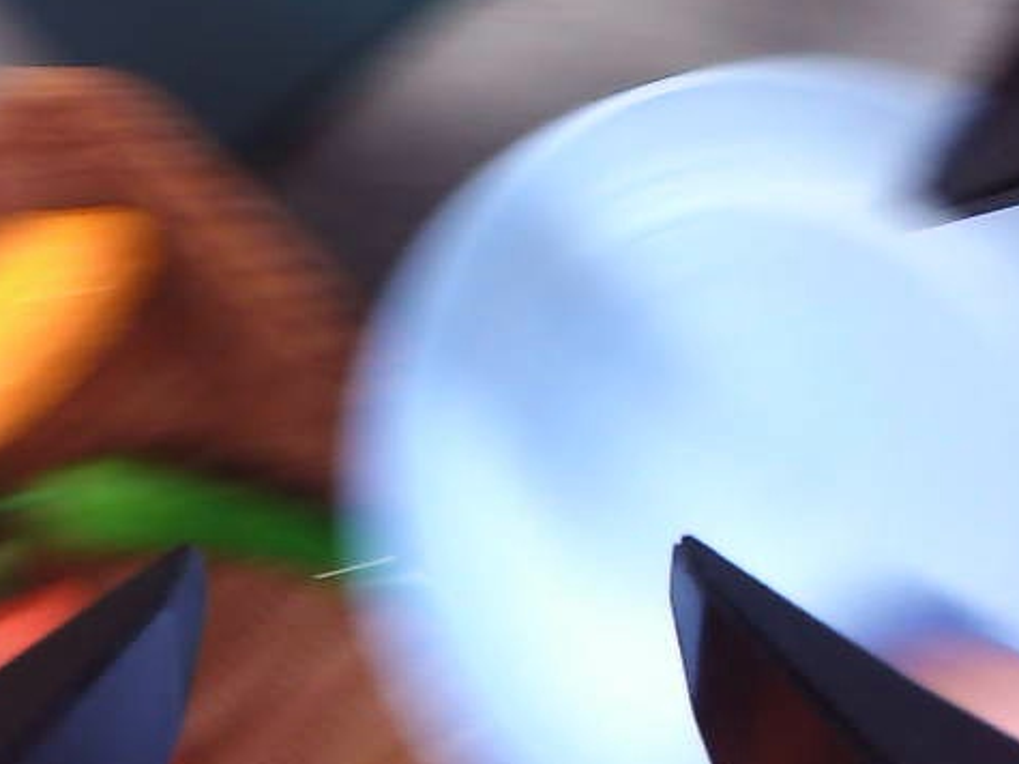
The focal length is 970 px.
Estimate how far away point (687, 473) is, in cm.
24.4
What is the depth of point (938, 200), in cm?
21.5
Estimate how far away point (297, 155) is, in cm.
36.9
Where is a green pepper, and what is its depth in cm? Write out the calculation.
Location: (104, 505)
Edge pixels: (13, 499), (332, 524)
Apparent span = √((332 - 13)² + (524 - 499)²) = 320 px
Real span ≈ 10.4 cm
Depth = focal length × real span / apparent span = 970 × 10.4 / 320 = 31.5 cm
